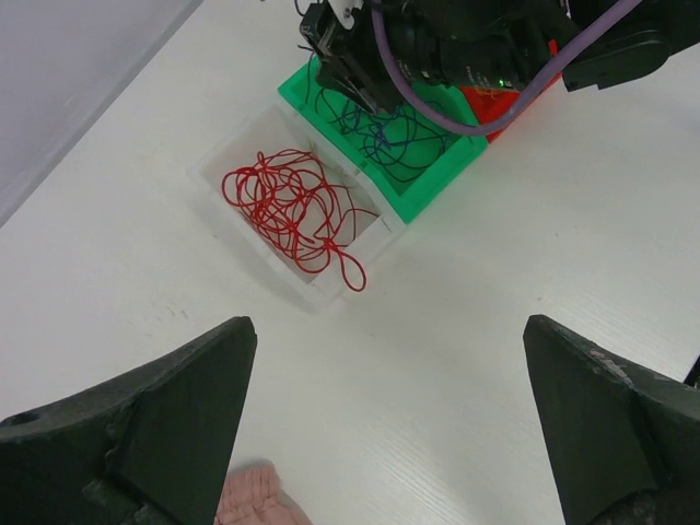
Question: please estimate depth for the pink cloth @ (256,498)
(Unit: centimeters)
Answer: approximately 43.4 centimeters

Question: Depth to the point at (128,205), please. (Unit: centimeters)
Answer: approximately 56.9 centimeters

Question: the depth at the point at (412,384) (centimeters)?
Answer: approximately 45.9 centimeters

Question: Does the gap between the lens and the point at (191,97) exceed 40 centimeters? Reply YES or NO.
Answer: YES

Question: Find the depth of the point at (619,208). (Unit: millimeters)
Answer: approximately 461 millimeters

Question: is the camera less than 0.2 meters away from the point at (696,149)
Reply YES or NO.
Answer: NO

